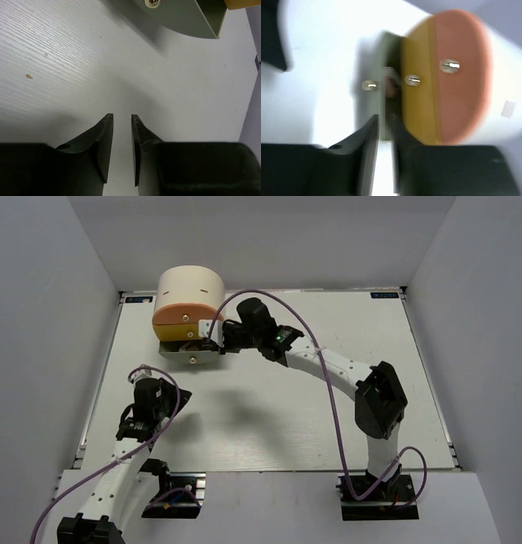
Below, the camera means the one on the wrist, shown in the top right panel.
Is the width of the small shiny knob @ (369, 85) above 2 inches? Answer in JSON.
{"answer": false}

